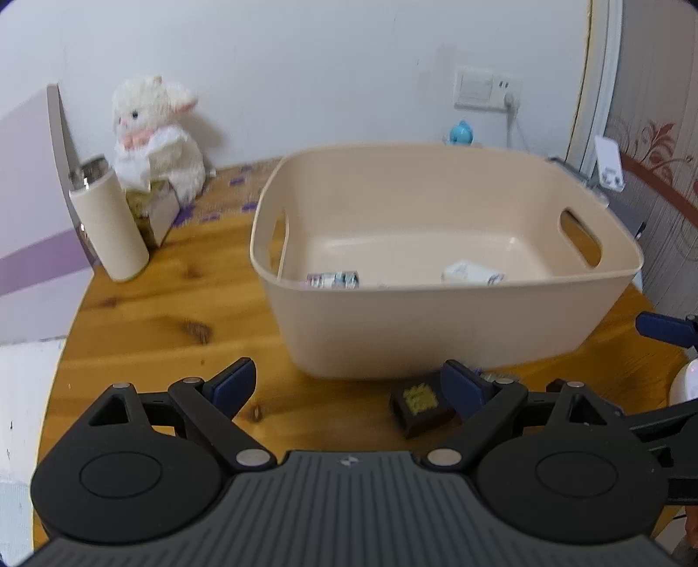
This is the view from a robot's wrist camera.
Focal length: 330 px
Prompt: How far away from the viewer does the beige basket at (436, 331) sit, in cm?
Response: 19 centimeters

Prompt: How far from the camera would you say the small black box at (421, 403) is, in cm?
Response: 21 centimeters

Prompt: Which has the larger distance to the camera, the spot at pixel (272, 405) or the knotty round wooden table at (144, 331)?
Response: the knotty round wooden table at (144, 331)

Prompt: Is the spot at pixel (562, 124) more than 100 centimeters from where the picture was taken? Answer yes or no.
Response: no

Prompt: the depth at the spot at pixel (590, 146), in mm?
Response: 657 millimeters

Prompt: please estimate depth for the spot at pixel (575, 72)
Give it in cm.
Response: 54 centimeters

